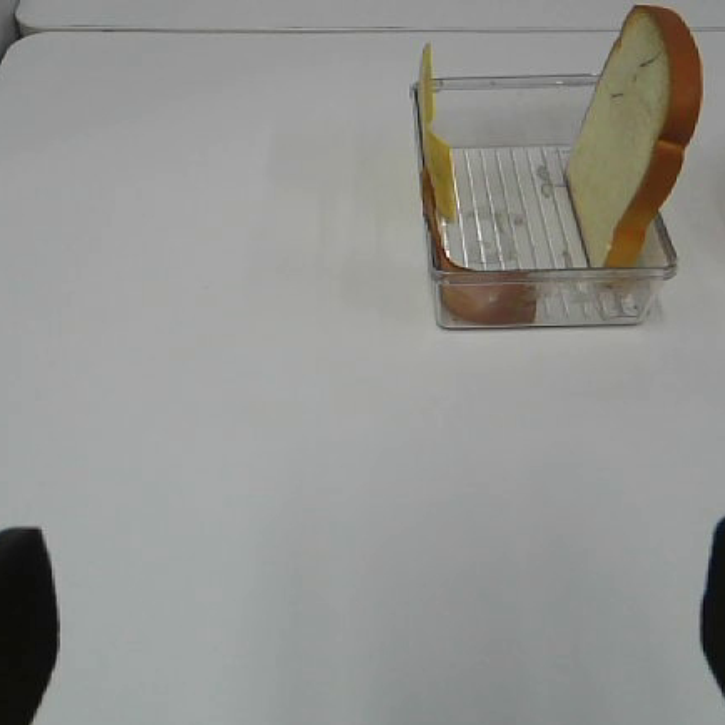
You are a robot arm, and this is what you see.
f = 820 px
Looking down the gripper's axis, the fingertips are behind the bread near x=625, y=162 by 36.7 cm.
From the hand's current position, the bread near x=625, y=162 is to the right.
To face the bread near x=625, y=162 head-on, the arm should shift in its camera frame up.
